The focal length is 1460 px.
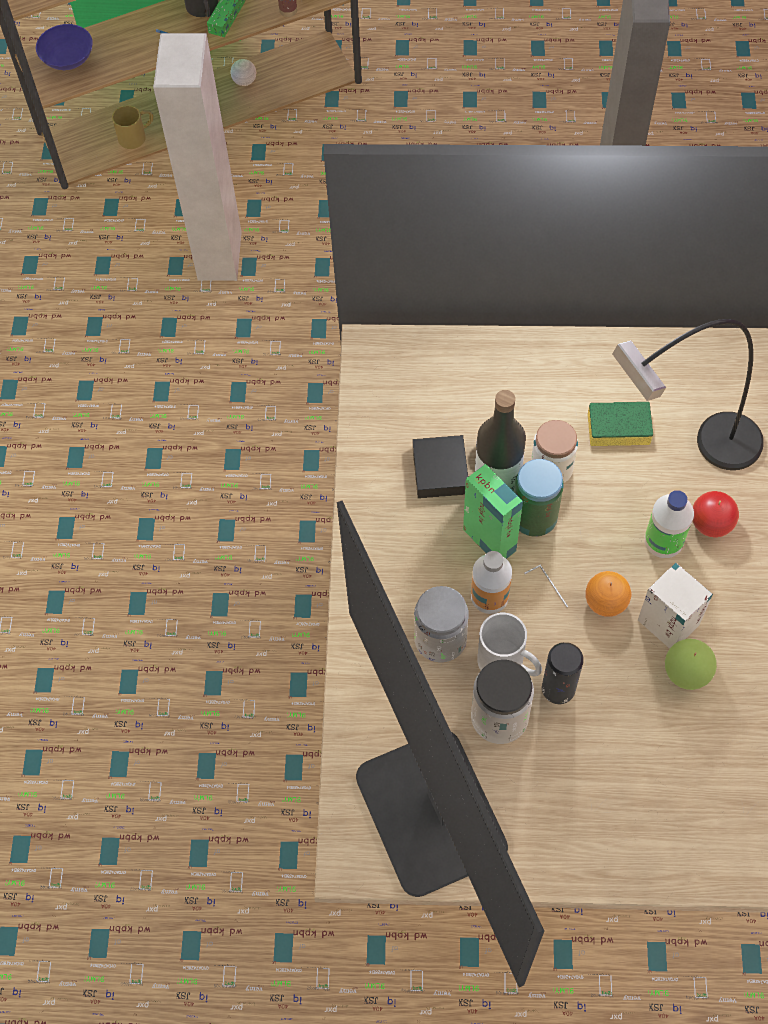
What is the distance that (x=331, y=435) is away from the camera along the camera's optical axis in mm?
3535

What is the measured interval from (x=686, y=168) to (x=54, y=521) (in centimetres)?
180.7

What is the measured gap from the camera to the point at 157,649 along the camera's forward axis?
129.60 inches

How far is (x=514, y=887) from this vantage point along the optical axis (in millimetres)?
1665

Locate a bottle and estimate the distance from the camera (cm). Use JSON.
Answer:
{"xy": [669, 525], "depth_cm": 228.5}

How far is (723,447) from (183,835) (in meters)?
1.43

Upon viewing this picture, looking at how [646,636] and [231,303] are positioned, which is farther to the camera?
[231,303]

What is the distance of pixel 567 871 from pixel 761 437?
2.661 ft

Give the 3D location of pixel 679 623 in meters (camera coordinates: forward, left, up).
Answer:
(2.216, -0.449, -0.169)

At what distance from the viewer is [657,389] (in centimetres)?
202.4

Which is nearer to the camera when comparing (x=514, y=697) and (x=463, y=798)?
(x=463, y=798)

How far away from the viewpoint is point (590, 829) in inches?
85.79

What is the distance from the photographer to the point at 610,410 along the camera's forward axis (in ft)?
8.10

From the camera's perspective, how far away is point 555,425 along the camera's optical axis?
2.37m

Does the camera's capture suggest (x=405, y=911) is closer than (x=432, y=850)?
No

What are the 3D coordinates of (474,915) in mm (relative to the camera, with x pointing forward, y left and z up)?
(3007, -187, -832)

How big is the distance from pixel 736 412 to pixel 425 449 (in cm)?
53.7

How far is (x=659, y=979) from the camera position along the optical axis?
2.94 meters
